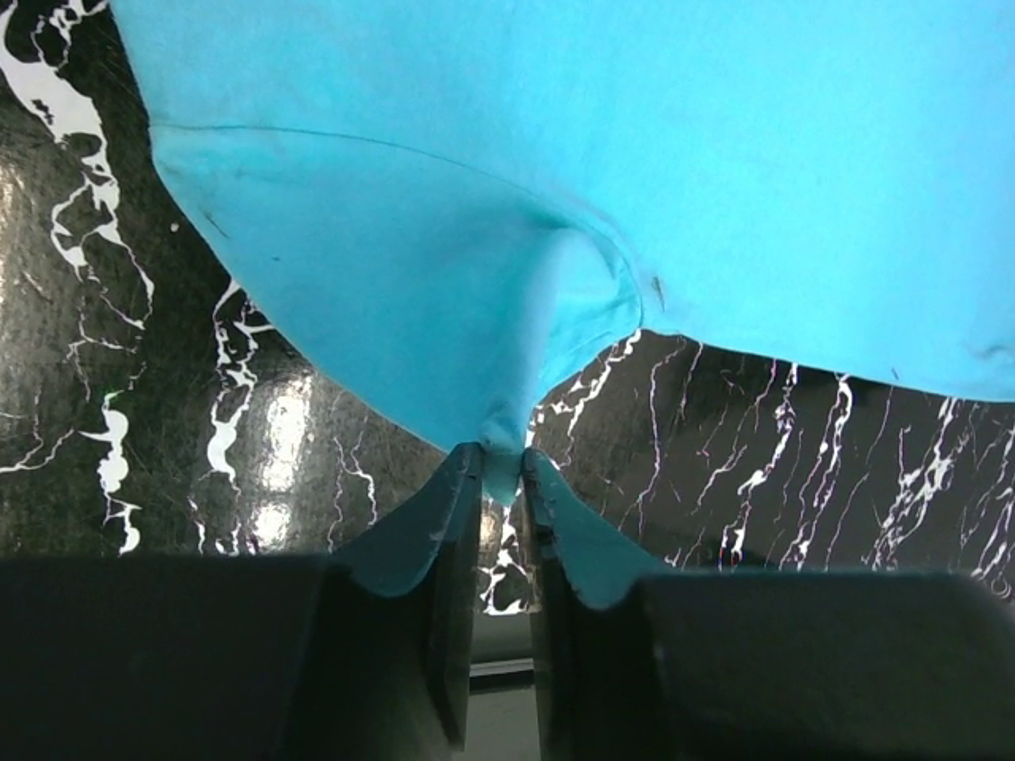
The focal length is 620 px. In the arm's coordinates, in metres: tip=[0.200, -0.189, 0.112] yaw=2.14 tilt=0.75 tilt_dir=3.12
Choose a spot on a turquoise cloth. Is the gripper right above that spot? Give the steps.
Turquoise cloth: pixel (460, 194)
Going straight down, the gripper lands at: (502, 466)
Gap right in the picture ≈ 0.031 m, ignoring height (the point only appears left of the landing spot because of the viewpoint)
Gap up in the picture ≈ 0.065 m
Picture right, in the arm's axes = (cos(yaw), sin(yaw)) = (cos(2.14), sin(2.14)) = (-0.539, 0.842)
Picture up, in the arm's axes = (-sin(yaw), cos(yaw)) = (-0.842, -0.539)
Move = gap right × picture right + gap up × picture up = 0.031 × (-0.539, 0.842) + 0.065 × (-0.842, -0.539) = (-0.071, -0.009) m
Target = tip + move = (0.200, -0.189) + (-0.071, -0.009) = (0.129, -0.198) m
Distance to move = √((-0.071)² + (-0.009)²) = 0.072 m
Lined up (within 0.02 m)? 0.072 ≥ 0.02, so no
